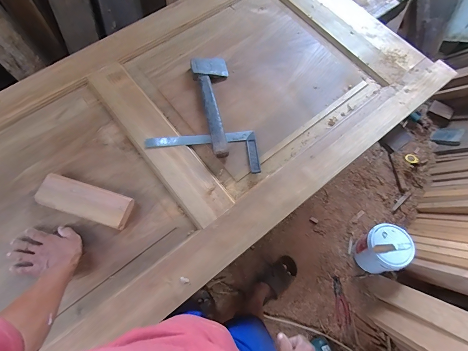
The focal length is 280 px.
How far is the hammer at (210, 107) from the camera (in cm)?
79.6
